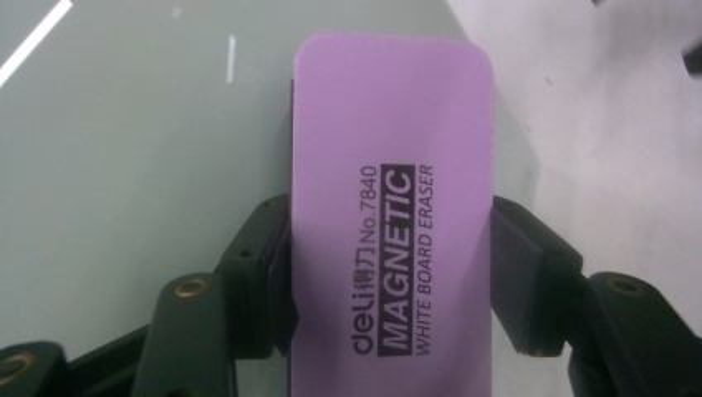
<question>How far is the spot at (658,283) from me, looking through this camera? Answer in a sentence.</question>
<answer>The range from the camera to the spot at (658,283) is 7.6 inches.</answer>
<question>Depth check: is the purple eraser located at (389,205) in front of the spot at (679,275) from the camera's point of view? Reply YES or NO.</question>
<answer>YES</answer>
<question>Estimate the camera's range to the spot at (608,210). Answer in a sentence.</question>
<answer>From the viewpoint of this photo, the spot at (608,210) is 8.6 inches away.</answer>
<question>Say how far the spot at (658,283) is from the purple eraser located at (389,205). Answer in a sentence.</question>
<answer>The estimated distance from the purple eraser located at (389,205) to the spot at (658,283) is 7.9 inches.</answer>
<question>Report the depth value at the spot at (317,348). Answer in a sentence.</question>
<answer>The distance from the camera to the spot at (317,348) comes out to 2.9 inches.</answer>
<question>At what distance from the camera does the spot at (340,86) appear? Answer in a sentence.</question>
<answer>The spot at (340,86) sits 3.1 inches from the camera.</answer>
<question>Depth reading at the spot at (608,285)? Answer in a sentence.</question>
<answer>The spot at (608,285) appears at a camera distance of 2.5 inches.</answer>
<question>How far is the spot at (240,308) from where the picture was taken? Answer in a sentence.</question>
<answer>The z-distance from the camera to the spot at (240,308) is 2.6 inches.</answer>
